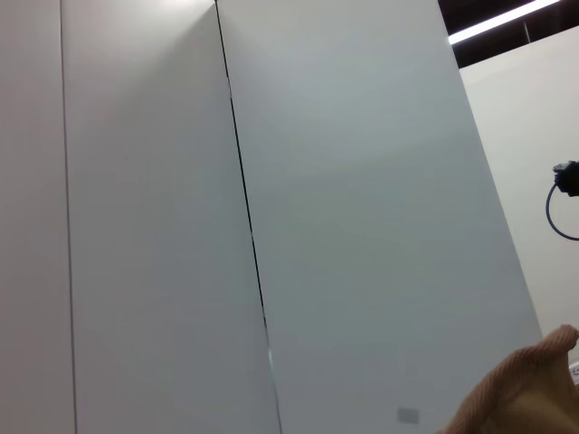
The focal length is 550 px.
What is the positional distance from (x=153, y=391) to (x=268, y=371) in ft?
0.970

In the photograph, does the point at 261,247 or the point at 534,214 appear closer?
the point at 261,247

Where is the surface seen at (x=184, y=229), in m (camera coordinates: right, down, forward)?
(-0.138, 0.013, 0.764)

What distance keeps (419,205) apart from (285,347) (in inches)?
12.20

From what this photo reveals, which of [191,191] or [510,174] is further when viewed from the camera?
[510,174]

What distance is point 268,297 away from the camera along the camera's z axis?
36.26 inches

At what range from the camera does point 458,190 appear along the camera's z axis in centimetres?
82.8

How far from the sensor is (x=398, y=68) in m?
0.912

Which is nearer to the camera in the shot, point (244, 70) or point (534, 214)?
point (244, 70)

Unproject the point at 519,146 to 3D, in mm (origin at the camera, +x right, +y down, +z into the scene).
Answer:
(1209, -374, 2846)

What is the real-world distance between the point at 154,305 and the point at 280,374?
0.305 meters

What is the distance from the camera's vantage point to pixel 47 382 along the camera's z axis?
19.40 inches

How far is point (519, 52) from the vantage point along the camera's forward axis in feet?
9.942

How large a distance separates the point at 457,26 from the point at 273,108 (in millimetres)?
3629

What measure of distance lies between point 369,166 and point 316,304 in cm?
23.9

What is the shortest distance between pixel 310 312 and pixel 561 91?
8.262ft

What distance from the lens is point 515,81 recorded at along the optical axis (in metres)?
2.978

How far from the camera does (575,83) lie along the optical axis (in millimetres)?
2813

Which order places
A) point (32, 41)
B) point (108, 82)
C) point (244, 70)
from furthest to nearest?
point (244, 70), point (108, 82), point (32, 41)

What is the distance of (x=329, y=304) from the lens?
34.41 inches

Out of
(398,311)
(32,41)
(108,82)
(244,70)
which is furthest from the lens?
(244,70)

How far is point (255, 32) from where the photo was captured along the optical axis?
41.39 inches

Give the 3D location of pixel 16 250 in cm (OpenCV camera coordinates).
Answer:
(-23.8, 2.7, 49.8)
